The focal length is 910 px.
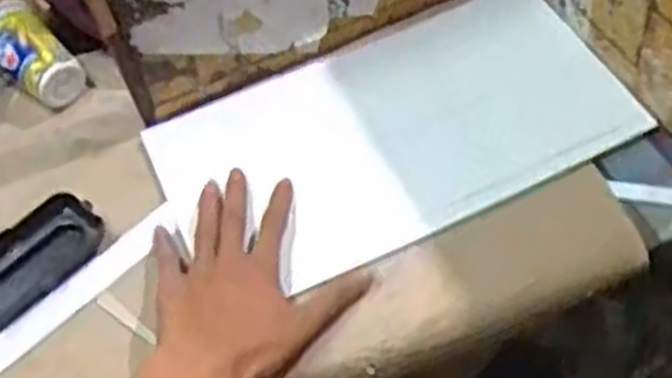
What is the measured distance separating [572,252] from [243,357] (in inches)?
9.58

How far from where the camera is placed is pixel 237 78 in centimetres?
73.7

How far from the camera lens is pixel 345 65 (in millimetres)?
759

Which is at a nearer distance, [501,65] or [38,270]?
[38,270]

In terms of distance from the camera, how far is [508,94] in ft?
2.358

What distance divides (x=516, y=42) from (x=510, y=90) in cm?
5.0

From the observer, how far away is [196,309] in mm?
593

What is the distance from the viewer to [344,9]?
0.738 m

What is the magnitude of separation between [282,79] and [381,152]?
11.0cm

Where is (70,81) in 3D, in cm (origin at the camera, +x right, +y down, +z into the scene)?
(-21.3, -8.7, 74.2)

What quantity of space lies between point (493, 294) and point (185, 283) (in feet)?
0.690

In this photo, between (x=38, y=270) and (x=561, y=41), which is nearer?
(x=38, y=270)

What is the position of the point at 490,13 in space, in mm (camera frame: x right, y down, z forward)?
(132, -150, 770)

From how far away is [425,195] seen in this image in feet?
2.221

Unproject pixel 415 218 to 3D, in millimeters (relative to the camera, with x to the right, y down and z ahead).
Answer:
(58, 22, 664)

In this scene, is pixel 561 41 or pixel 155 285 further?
pixel 561 41

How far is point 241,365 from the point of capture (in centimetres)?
55.7

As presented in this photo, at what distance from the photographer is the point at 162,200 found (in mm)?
697

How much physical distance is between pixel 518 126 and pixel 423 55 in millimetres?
110

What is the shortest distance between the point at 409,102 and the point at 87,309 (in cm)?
29.1

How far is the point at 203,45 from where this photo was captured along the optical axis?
0.702 meters
